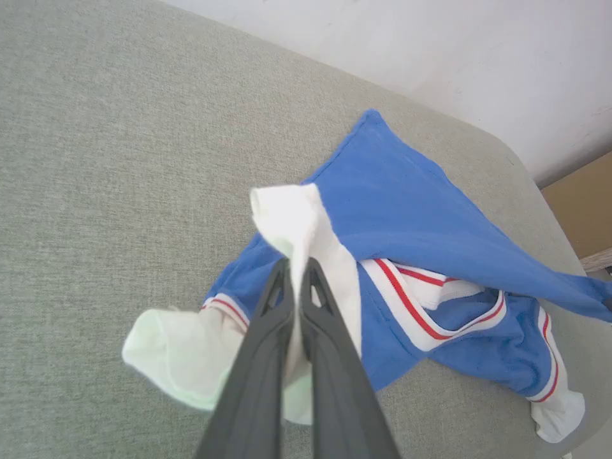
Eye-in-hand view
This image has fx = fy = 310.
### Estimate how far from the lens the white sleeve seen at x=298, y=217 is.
I'd say 4.0 inches.

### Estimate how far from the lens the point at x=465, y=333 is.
I'd say 9.6 inches.

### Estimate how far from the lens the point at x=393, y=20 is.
I'd say 19.9 inches.

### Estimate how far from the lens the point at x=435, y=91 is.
I'd say 25.9 inches.

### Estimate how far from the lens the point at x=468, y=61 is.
I'd say 23.5 inches.

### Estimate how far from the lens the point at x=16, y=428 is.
I'd say 5.1 inches.

